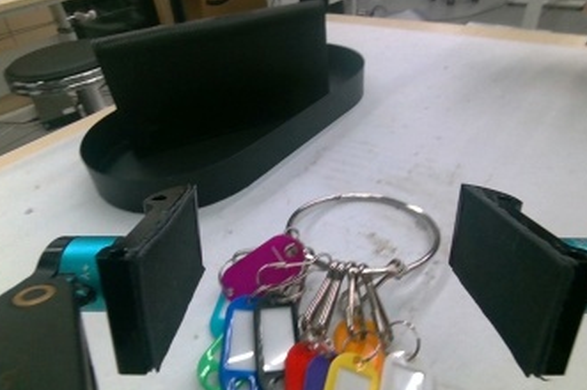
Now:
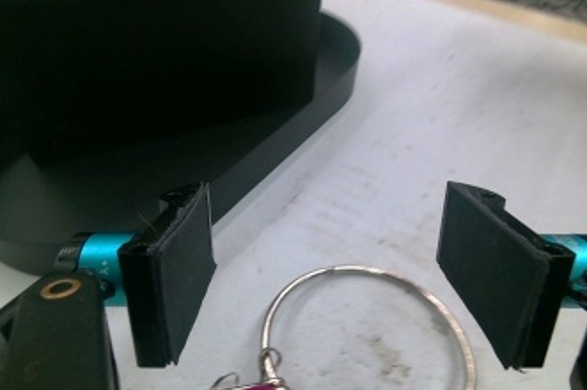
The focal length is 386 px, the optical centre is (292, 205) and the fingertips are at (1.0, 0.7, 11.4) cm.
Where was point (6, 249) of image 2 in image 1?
[118, 197]
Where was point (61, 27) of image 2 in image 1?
[156, 60]
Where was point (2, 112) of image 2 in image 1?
[119, 119]
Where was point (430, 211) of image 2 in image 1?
[419, 162]
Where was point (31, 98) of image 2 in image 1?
[136, 107]
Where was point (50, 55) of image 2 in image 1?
[149, 78]
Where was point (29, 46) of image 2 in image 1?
[137, 73]
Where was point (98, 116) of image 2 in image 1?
[177, 120]
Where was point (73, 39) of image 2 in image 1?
[163, 67]
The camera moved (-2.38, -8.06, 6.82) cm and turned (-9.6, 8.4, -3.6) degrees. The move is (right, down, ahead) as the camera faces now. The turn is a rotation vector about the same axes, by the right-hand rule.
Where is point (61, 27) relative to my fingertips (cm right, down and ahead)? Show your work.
In image 1: (156, 60)
Lens distortion: small
Without the rotation = (156, 60) rotated by (9.6, -8.4, 3.6) degrees = (86, -45)
Shift in y = -45 - 27 = -72 px
Pixels from centre = -45 - 205 = -250 px
Depth = (focal length * move down - pixels from centre * move ahead) / shift = (386 * (-8.06) - (-250) * 6.82) / (-72) = (-3111.16 - (-1705)) / (-72) = -1406.16 / (-72) = 19.5 cm
Right of the camera ≈ -11.8 cm
Down from the camera ≈ -9.2 cm
From the fingertips = (right, down, depth) - fingertips = (-11.8, -9.2, 19.5) - (1.0, 0.7, 11.4) = (-12.8, -9.9, 8.1) cm
Would the fingertips close on that exact spot? no
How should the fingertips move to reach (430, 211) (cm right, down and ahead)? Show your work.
In image 1: (419, 162)
Lens distortion: small
Without the rotation = (419, 162) rotated by (9.6, -8.4, 3.6) degrees = (366, 104)
Shift in y = 104 - 211 = -107 px
Pixels from centre = 104 - 205 = -101 px
Depth = (focal length * move down - pixels from centre * move ahead) / shift = (386 * (-8.06) - (-101) * 6.82) / (-107) = (-3111.16 - (-688.82)) / (-107) = -2422.34 / (-107) = 22.6 cm
Right of the camera = (x - centre x) * depth / focal length = (430 - 292) * 22.6 / 386 = 8.1 cm
Down from the camera = (y - centre y) * depth / focal length = (211 - 205) * 22.6 / 386 = 0.4 cm
From the fingertips = (right, down, depth) - fingertips = (8.1, 0.4, 22.6) - (1.0, 0.7, 11.4) = (7.1, -0.3, 11.2) cm
Would the fingertips close on that exact spot? no
